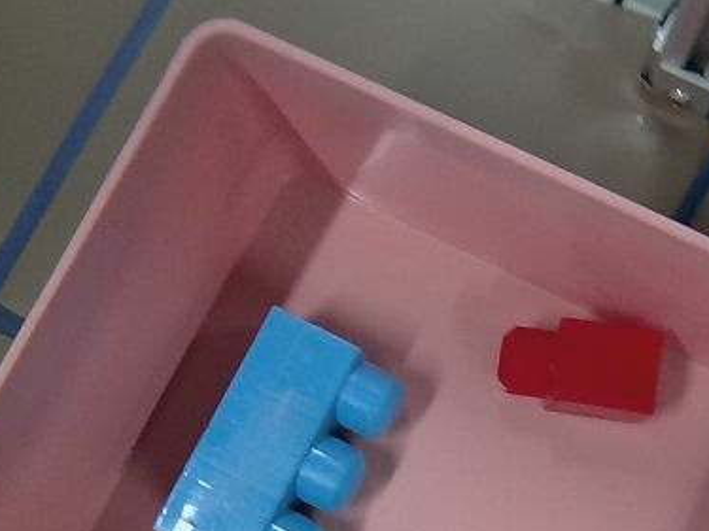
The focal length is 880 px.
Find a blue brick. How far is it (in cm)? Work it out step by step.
Location: (267, 456)
Opposite edges: (213, 417), (354, 491)
Size in pixels = √((354 − 213)² + (491 − 417)²) = 159 px
Real size ≈ 6.1 cm
Depth = focal length × real size / size in pixels = 880 × 6.1 / 159 = 33.8 cm
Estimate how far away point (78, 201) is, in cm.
38.3
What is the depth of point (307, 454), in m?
0.338
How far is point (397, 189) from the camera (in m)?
0.343
